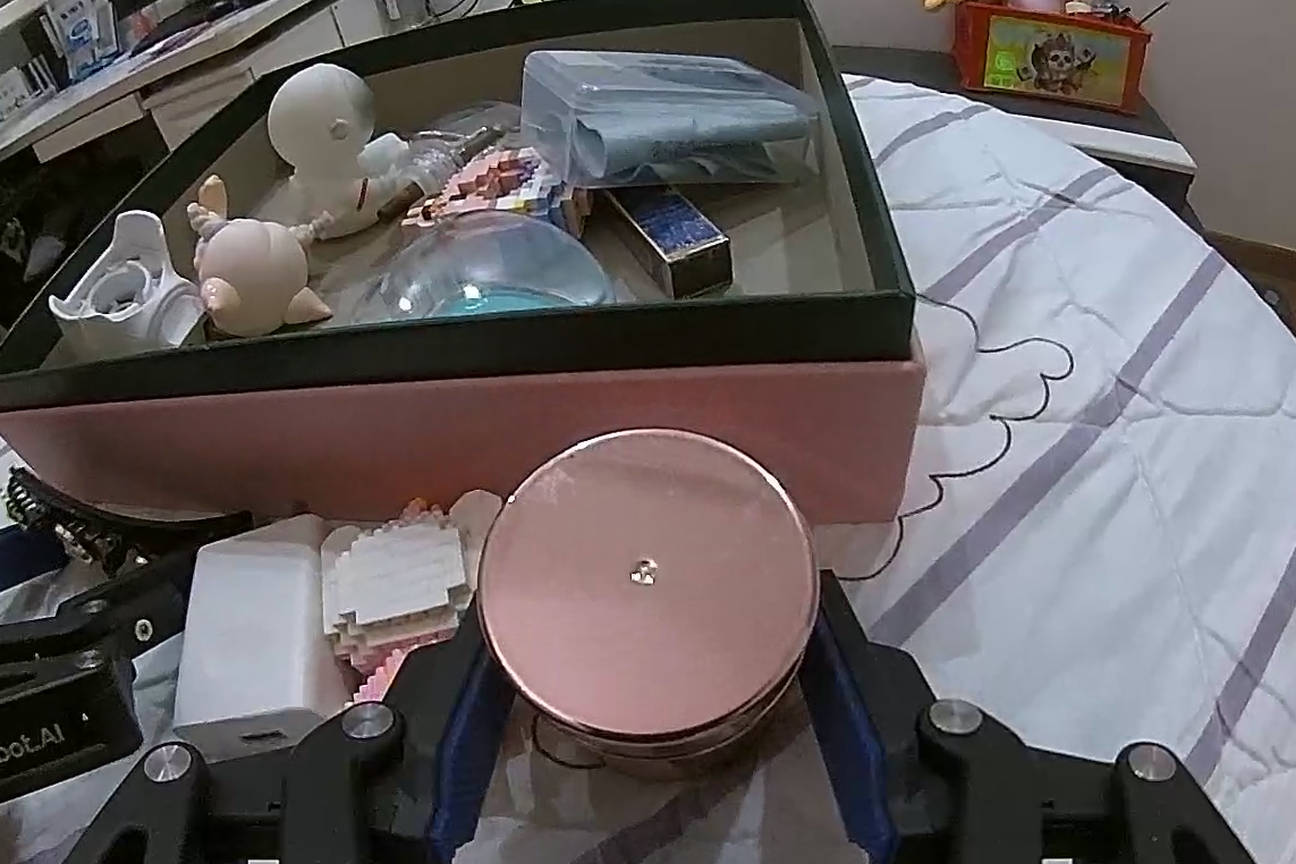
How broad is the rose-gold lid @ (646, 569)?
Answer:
4.5 centimetres
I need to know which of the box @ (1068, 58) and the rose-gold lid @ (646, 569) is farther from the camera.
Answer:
the box
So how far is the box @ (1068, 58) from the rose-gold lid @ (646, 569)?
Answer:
119.9 centimetres
